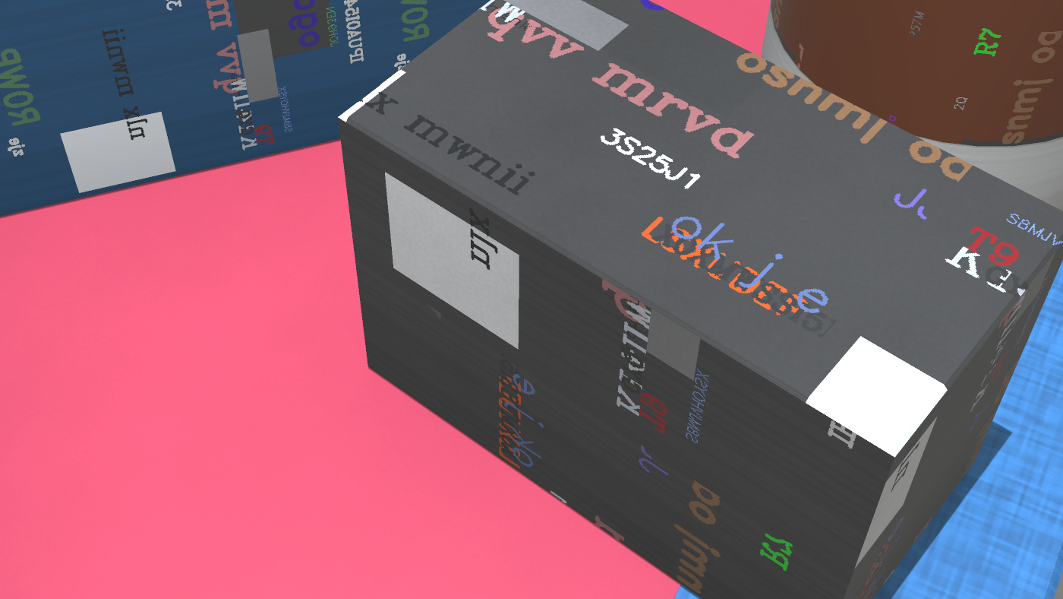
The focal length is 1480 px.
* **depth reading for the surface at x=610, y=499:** 0.299 m
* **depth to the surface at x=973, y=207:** 0.262 m
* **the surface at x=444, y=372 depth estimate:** 0.312 m
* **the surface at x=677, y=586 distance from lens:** 0.301 m
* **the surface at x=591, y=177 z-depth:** 0.266 m
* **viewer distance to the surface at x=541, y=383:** 0.287 m
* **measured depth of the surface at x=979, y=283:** 0.251 m
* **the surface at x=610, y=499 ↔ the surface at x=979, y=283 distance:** 0.088 m
